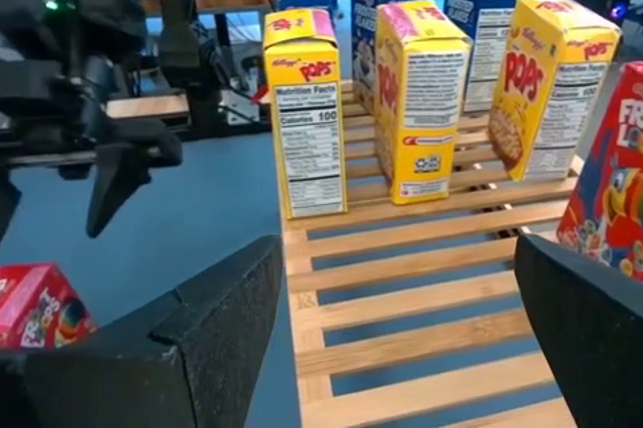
Shift needed to aim at the red box at (26, 313), excluding any forward motion?
=> 0.255 m left, 0.139 m down
Up or down, in the image from the gripper's camera, to point the fingers at the yellow cereal box at (563, 39)?
=> up
Where's the yellow cereal box at (563, 39) relative to the claw, left or right?
=> right
After a 0.3 m push forward along its pointing axis, is the end effector still shy of the yellow cereal box at (563, 39)? Reply YES or NO.
=> NO
